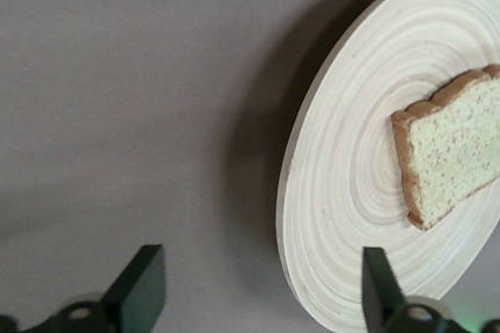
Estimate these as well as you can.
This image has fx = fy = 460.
Test item: indicate whether the plate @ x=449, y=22 is located left or right of the gripper.
right
After going 46 centimeters forward, am I still short of the plate?
Nope
Is moving up or moving down in the wrist cam view what aims the gripper at the plate?
up
